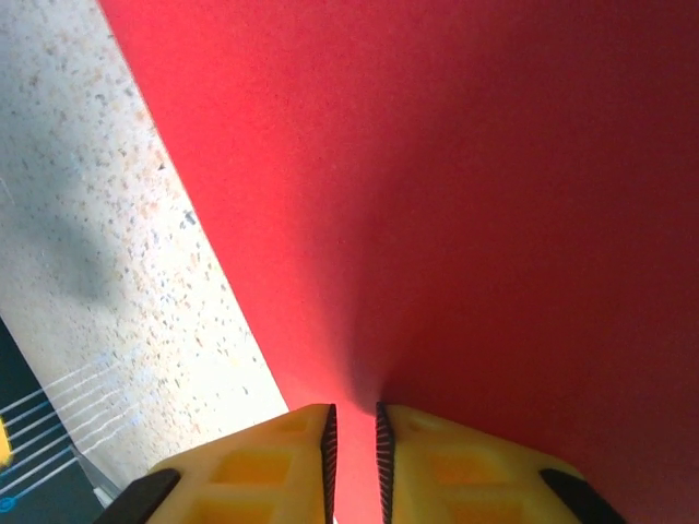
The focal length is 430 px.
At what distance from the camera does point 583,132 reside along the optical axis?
0.048 meters

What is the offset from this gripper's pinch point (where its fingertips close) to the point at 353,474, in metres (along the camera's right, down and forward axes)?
(-0.001, 0.021, 0.020)

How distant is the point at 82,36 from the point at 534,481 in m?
0.149

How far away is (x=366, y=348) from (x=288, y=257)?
0.025 metres

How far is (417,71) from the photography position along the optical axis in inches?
2.23

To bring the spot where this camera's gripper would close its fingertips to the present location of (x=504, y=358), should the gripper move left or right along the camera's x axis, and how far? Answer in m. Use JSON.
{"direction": "right", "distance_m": 0.023}

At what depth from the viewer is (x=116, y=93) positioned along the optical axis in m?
0.118

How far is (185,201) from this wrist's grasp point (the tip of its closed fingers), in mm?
75

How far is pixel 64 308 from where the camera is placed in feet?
0.878

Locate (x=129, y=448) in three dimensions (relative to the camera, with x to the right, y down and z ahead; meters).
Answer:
(-0.168, 0.138, 0.320)

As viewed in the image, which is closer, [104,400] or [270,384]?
[270,384]

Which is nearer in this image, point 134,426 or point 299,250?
point 299,250

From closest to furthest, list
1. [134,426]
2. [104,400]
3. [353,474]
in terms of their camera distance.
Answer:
[353,474], [134,426], [104,400]

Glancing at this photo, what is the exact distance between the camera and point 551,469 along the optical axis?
0.203 ft

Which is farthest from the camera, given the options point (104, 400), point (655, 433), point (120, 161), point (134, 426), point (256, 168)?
point (104, 400)

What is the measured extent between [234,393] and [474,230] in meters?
0.118

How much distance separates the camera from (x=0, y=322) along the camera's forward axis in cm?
54.5

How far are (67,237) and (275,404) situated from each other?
14.3cm

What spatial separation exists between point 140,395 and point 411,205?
22.5 cm

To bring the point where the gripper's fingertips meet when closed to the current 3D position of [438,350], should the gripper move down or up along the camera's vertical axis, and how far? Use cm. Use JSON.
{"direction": "up", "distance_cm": 2.0}

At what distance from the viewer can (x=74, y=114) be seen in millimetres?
141

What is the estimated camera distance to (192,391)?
177 millimetres

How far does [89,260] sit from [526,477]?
20.1 centimetres

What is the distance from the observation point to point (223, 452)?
0.225ft

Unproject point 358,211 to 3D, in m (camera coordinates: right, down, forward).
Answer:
(0.001, -0.009, 0.073)

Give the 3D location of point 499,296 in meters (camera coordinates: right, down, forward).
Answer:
(0.022, 0.004, 0.063)
